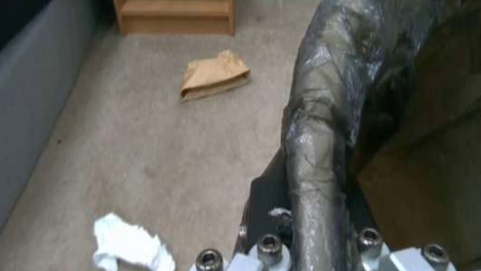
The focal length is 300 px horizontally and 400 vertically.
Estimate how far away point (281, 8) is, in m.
1.153
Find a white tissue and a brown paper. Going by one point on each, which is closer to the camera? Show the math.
White tissue: at (121, 240), depth ≈ 54.4 cm
Brown paper: at (209, 76), depth ≈ 82.0 cm
Depths: 54.4 < 82.0
Answer: white tissue
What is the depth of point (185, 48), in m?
0.979
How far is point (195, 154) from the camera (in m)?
0.713
